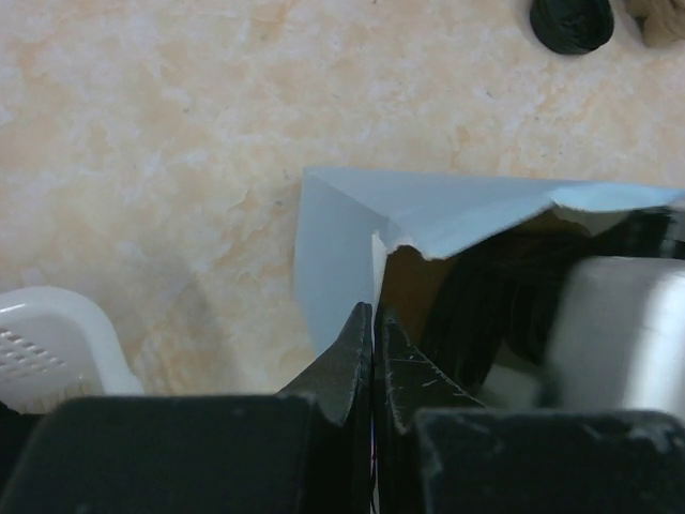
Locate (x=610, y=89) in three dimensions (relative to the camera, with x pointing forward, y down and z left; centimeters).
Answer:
(48.6, -18.5, -29.5)

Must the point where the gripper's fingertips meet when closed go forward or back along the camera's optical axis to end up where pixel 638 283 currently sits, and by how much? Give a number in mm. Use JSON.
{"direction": "back", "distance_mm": 74}

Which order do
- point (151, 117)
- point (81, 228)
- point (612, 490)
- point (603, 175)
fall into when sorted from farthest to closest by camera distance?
point (603, 175) → point (151, 117) → point (81, 228) → point (612, 490)

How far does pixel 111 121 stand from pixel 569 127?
0.429 metres

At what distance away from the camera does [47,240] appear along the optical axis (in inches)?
13.88

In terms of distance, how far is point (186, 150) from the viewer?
15.22 inches

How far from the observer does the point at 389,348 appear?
0.104 metres

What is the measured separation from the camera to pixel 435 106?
1.442ft

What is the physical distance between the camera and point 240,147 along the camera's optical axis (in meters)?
0.396

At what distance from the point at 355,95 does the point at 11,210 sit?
0.289m

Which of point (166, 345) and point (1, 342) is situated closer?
point (1, 342)

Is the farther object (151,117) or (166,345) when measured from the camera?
(151,117)

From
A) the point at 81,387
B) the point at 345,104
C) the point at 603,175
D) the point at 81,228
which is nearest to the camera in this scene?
the point at 81,387

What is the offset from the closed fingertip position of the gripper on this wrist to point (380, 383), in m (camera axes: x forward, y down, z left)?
(-0.063, 0.004, 0.003)

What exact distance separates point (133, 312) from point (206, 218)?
8.8cm

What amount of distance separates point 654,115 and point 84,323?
1.884 feet

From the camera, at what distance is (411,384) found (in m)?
0.083

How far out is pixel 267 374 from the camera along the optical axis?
35.8 centimetres

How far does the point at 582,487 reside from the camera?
0.093ft

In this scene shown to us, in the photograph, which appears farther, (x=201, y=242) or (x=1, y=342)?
(x=201, y=242)

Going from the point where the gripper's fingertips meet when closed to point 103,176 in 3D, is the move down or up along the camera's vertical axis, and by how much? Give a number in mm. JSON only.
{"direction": "up", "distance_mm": 82}

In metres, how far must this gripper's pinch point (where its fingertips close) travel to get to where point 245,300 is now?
0.235

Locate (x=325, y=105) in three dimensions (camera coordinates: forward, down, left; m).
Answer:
(0.419, -0.136, 0.014)

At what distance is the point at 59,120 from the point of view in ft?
1.227

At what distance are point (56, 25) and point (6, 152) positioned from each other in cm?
11.6

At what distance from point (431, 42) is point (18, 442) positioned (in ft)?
1.494

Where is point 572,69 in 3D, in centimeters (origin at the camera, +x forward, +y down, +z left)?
(48.3, -20.4, -24.9)
